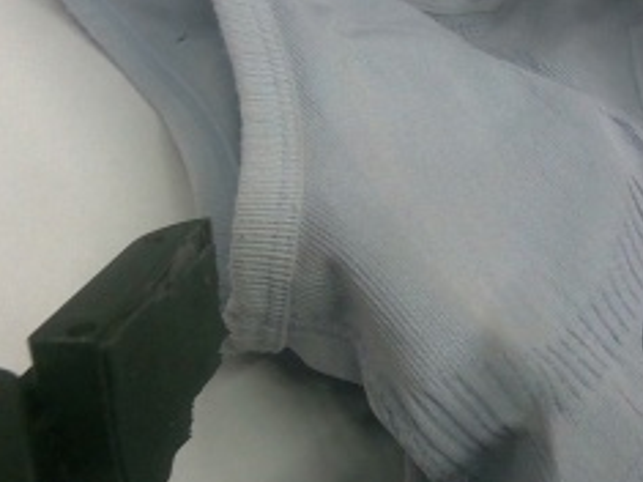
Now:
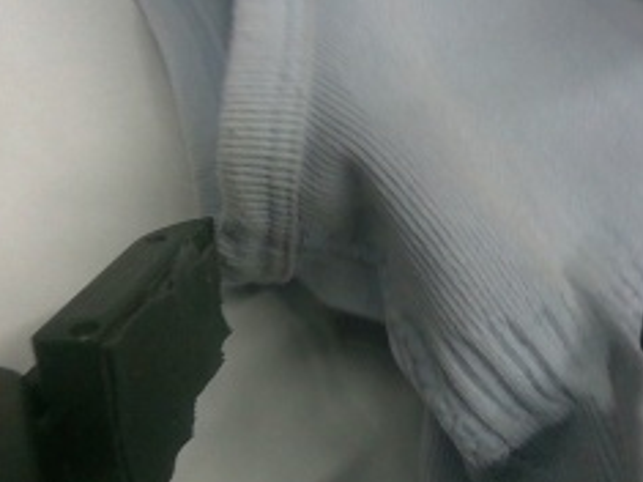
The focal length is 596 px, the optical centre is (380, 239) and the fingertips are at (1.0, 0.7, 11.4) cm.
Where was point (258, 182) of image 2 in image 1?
[260, 275]
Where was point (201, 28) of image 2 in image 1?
[217, 144]
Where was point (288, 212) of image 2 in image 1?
[283, 298]
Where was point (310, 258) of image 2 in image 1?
[298, 335]
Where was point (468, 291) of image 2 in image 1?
[426, 355]
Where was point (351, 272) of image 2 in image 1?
[332, 345]
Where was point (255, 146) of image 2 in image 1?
[259, 248]
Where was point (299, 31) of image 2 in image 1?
[293, 161]
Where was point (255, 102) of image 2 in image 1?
[260, 214]
